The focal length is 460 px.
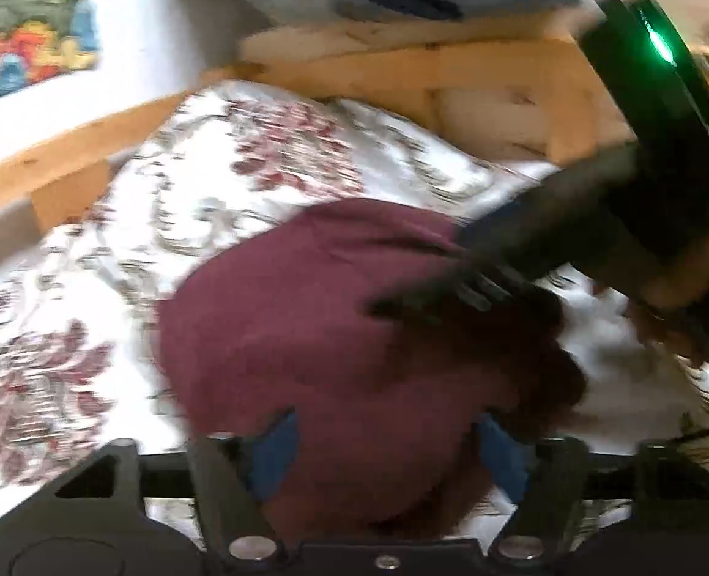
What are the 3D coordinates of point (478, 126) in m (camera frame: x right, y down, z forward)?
(0.146, -0.195, 0.510)

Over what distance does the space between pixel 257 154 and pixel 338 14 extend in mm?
203

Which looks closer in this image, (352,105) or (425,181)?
(425,181)

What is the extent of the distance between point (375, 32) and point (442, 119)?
150 millimetres

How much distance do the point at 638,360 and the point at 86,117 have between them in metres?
0.71

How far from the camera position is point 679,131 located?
0.363ft

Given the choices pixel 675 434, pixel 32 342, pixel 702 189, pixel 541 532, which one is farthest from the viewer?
pixel 32 342

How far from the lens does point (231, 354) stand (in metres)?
0.25

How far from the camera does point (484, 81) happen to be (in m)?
0.46

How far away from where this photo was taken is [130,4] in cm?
55.3

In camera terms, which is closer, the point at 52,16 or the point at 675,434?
the point at 675,434

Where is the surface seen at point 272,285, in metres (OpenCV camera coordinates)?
(-0.056, -0.002, 0.308)

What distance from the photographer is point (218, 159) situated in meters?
0.47

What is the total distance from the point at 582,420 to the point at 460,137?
40.6 cm

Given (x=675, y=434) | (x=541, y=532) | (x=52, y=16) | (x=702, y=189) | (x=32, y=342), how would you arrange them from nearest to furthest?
(x=541, y=532)
(x=702, y=189)
(x=675, y=434)
(x=32, y=342)
(x=52, y=16)

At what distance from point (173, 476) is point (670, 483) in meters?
0.10

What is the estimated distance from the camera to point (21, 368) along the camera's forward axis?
1.005 feet

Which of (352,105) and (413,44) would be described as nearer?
(413,44)

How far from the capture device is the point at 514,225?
0.16 m

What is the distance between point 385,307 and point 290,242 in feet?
0.49

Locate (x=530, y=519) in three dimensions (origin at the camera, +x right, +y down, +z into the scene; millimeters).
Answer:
(28, 38, 64)

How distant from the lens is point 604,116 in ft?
1.33

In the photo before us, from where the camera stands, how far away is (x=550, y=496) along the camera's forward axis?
70mm
